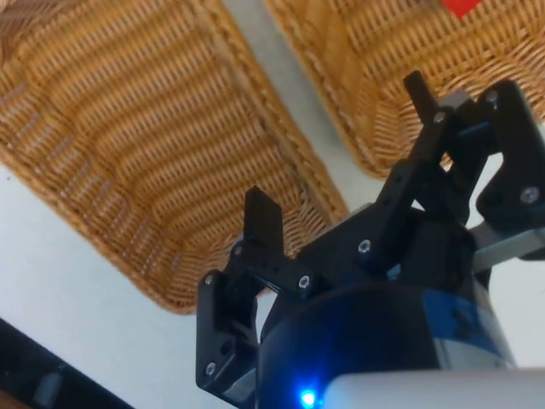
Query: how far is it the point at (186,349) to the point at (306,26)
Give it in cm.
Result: about 42.7cm
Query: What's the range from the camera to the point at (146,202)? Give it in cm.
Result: about 46.1cm
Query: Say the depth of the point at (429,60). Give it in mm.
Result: about 363mm
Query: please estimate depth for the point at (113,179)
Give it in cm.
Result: about 43.8cm
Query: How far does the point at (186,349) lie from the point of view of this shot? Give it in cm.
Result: about 61.5cm
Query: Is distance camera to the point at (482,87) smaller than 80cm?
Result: yes
